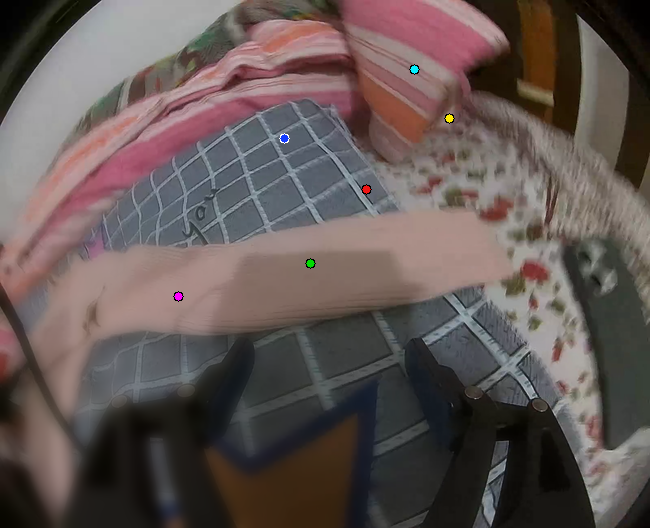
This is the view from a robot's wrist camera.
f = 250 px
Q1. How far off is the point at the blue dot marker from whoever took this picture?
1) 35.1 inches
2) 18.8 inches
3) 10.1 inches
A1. 3

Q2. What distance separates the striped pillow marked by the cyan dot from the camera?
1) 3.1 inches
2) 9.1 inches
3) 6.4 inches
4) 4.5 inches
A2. 3

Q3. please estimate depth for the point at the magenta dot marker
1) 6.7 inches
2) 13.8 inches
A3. 1

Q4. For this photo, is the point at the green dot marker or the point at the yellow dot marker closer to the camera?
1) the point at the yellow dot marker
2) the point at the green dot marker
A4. 2

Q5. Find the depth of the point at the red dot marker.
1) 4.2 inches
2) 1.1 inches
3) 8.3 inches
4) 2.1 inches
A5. 3

